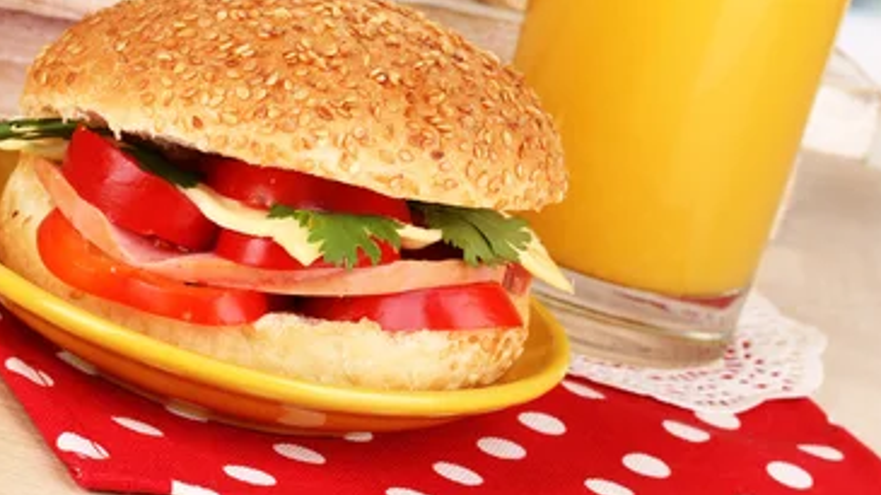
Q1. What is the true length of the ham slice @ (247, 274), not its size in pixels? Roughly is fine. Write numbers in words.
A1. nine centimetres

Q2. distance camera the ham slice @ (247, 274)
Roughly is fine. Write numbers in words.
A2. fifty-nine centimetres

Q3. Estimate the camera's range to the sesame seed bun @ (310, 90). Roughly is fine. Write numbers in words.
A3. fifty-nine centimetres

